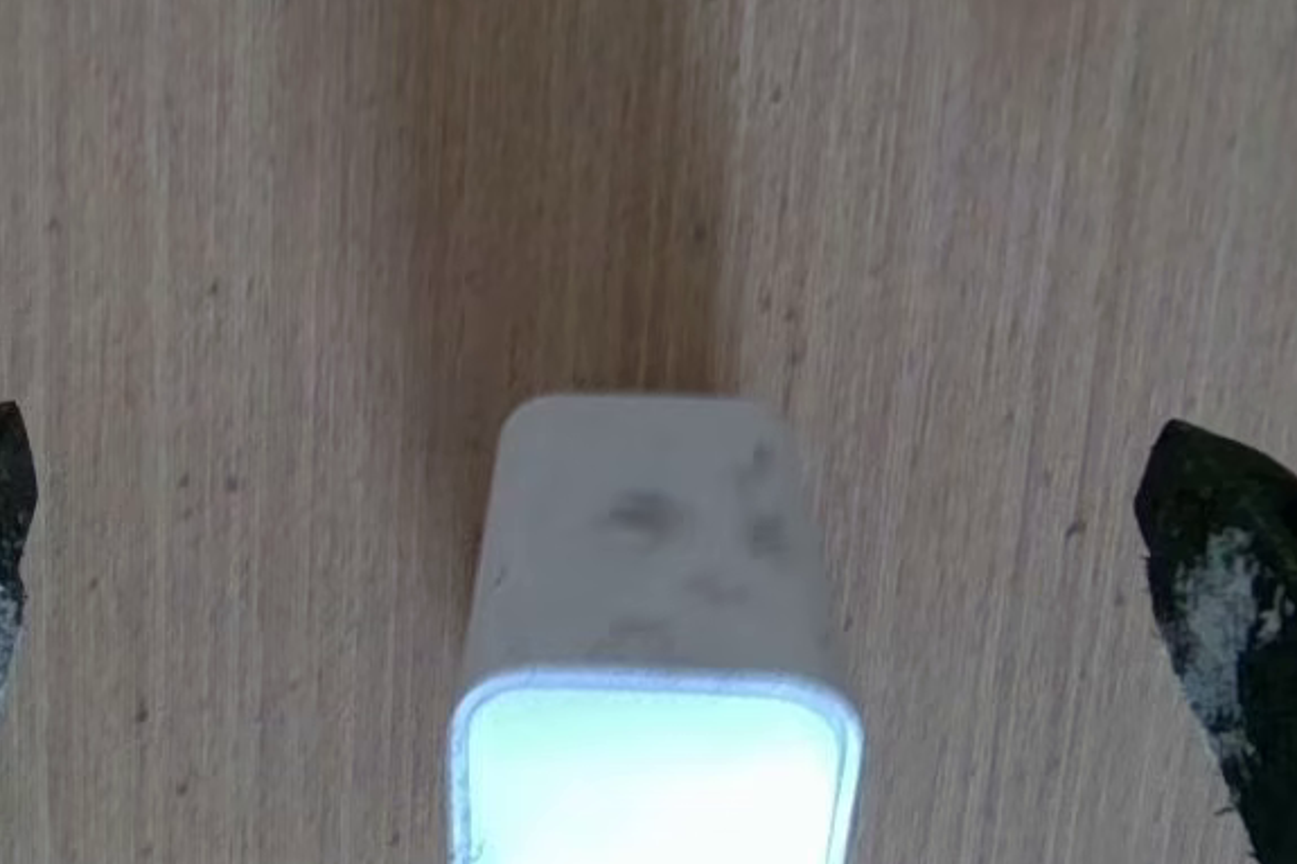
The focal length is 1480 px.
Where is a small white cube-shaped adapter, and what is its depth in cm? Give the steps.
Location: (659, 738)
Endpoints: (452, 788), (854, 804)
Span in the image = sqrt((854 - 452)**2 + (804 - 788)**2) = 402 px
Actual span ~ 2.7 cm
Distance from the camera = focal length * actual span / span in the image = 1480 * 2.7 / 402 = 9.9 cm
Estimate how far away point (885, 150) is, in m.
0.146
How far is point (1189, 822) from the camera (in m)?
0.161
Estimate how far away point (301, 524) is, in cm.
15.8
